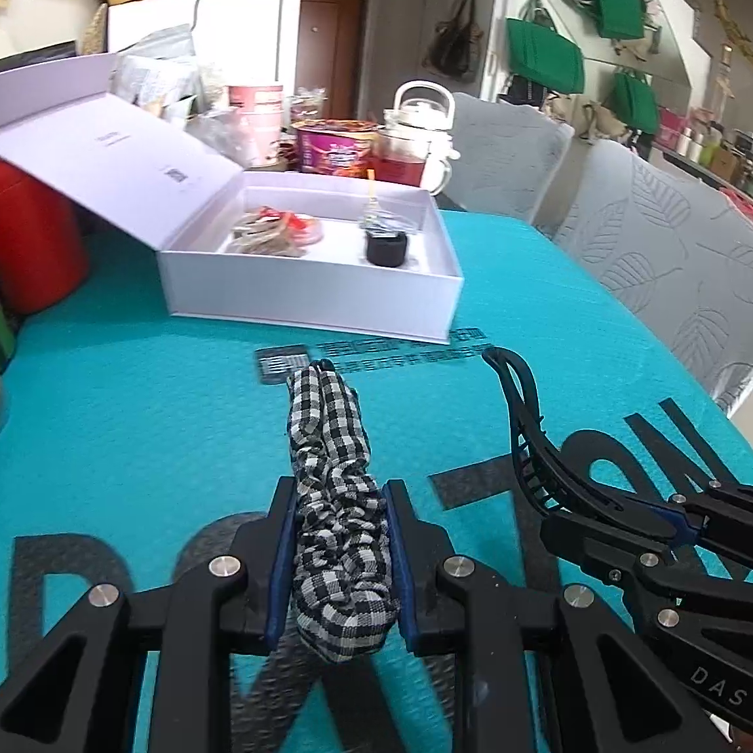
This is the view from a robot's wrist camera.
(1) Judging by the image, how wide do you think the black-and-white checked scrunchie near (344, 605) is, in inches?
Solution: 0.9
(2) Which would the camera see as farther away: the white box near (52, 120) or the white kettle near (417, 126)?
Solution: white kettle
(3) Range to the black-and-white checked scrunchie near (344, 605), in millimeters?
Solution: 80
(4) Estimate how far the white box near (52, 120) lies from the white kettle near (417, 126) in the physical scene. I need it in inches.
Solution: 19.8
